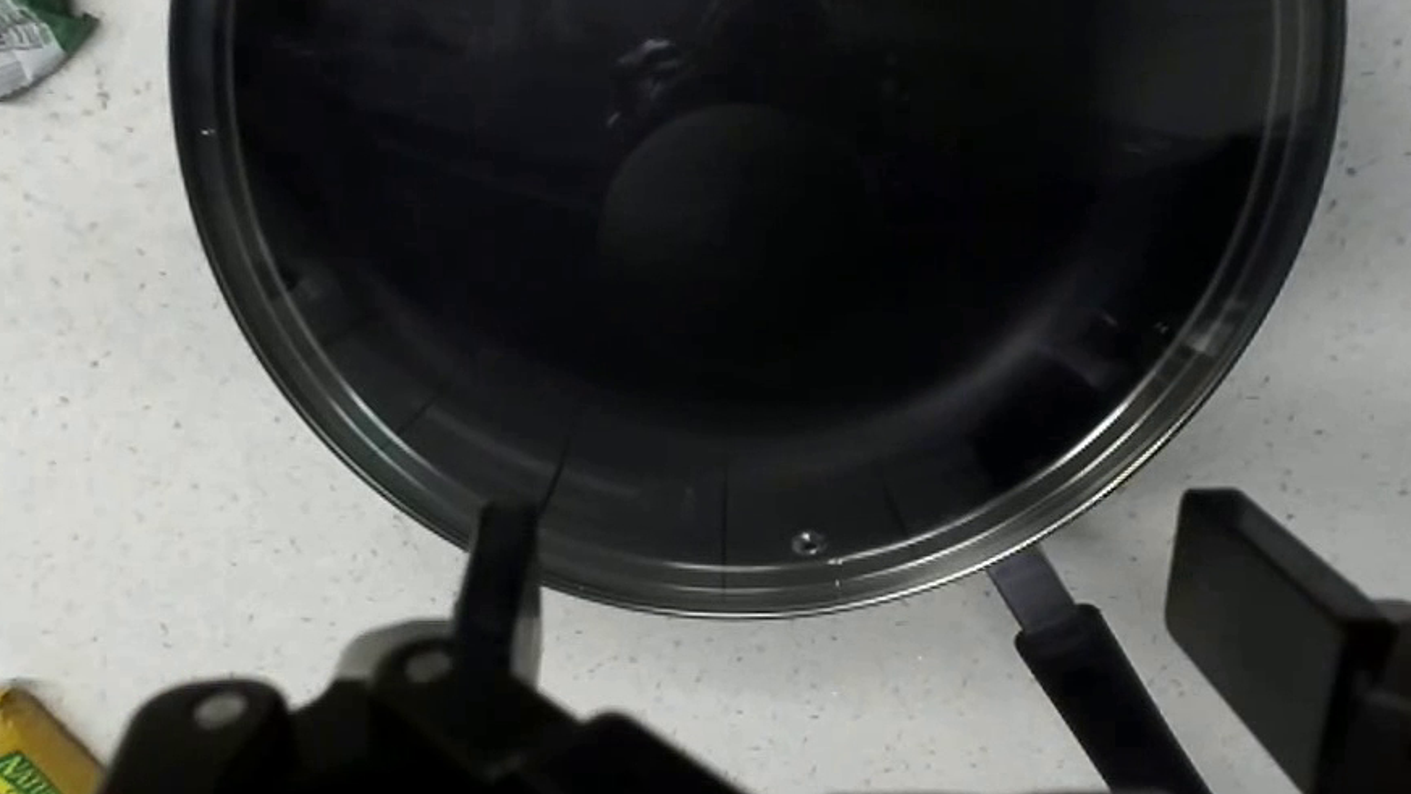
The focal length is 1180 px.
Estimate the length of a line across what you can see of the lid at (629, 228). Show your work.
Real size ≈ 27.7 cm
Edge pixels: (201, 228), (1303, 228)
Size in the image = 1303 - 201 = 1102 px
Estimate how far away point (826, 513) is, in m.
0.373
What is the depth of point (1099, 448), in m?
0.331
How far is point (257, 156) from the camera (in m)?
0.313
